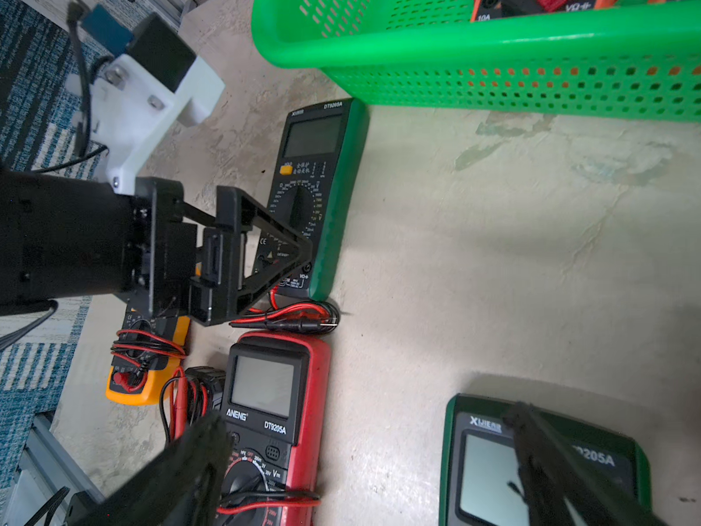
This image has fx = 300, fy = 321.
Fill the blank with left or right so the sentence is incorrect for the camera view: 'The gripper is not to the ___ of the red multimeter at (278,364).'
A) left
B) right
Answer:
B) right
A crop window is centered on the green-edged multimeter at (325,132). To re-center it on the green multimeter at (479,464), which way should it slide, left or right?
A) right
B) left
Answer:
A) right
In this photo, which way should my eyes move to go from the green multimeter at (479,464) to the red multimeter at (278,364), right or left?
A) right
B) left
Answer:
B) left
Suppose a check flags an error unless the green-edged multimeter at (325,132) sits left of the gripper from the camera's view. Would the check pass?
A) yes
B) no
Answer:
A) yes
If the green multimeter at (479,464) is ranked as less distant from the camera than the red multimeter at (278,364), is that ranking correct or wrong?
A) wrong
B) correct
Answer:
B) correct
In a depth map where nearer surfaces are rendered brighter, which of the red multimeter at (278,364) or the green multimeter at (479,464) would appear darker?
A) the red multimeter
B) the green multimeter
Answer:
A) the red multimeter
